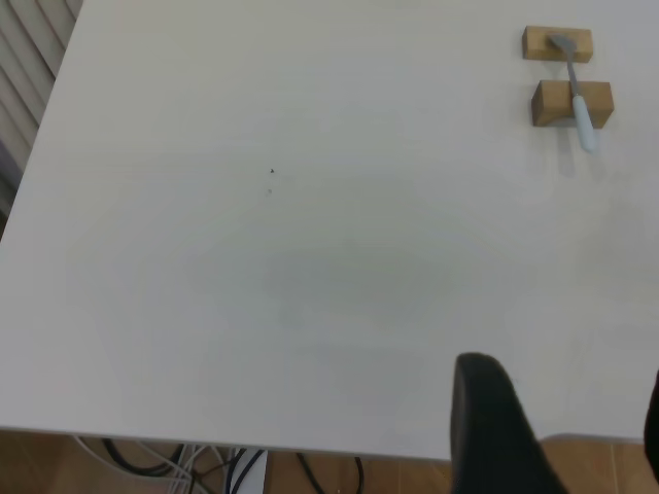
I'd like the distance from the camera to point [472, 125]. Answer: Point [472, 125] sits about 56.6 cm away.
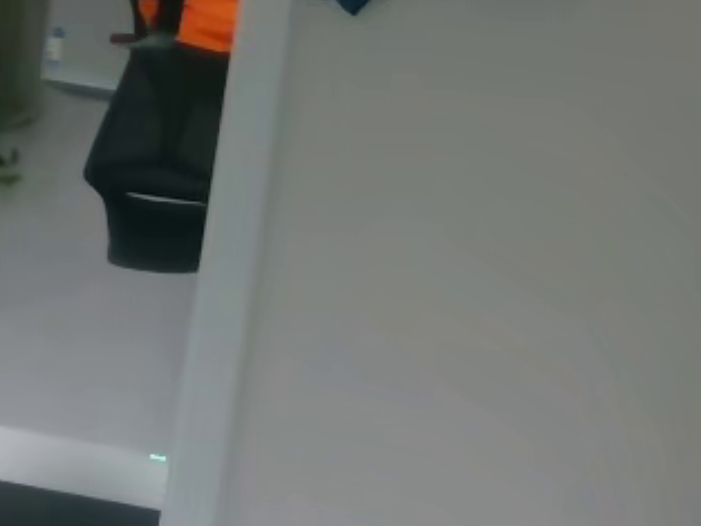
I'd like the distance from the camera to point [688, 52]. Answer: Point [688, 52] sits about 124.5 cm away.
